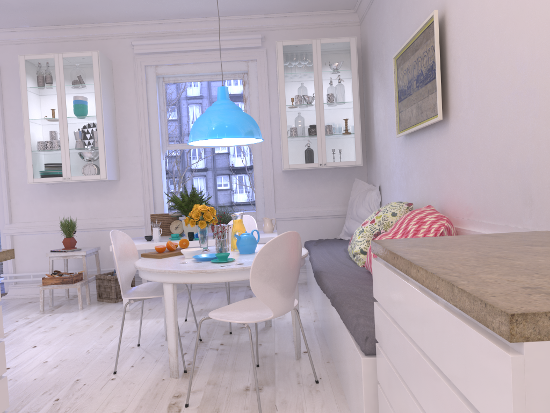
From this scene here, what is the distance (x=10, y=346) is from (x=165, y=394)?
5.56 ft

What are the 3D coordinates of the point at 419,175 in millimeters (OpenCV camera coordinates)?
(1033, -221, 3410)

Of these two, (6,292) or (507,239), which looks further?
(6,292)

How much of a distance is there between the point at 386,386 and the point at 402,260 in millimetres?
555

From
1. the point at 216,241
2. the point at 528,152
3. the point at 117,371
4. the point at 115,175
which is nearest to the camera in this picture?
the point at 528,152

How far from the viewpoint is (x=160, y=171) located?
5.31 metres

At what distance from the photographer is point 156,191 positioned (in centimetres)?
531

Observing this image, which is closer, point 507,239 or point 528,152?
point 507,239

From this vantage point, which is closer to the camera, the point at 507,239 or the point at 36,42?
the point at 507,239

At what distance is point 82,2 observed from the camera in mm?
4578

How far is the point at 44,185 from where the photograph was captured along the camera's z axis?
527cm

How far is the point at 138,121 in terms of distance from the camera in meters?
5.23

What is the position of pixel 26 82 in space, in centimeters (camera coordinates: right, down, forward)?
(-253, -126, 484)

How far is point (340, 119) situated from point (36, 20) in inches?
131

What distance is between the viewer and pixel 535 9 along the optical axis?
1.83 meters

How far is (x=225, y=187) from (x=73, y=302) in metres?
4.13

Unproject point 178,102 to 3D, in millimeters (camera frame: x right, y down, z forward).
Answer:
(-1097, -1169, 5388)

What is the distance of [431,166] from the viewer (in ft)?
10.3

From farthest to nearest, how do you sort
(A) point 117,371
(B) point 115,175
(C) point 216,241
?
1. (B) point 115,175
2. (C) point 216,241
3. (A) point 117,371

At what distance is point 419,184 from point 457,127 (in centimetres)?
80

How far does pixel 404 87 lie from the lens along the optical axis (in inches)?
136

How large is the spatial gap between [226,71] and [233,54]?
193 millimetres

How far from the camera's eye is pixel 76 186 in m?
5.28
